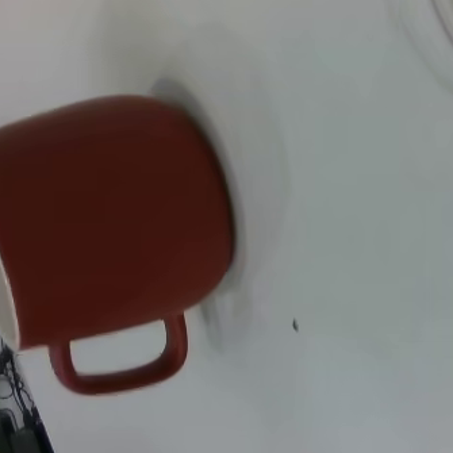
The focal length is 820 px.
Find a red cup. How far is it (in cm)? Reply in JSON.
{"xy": [91, 206], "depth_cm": 28.8}
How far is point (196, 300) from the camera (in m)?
0.335
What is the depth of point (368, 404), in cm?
28.1
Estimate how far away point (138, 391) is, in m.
0.528
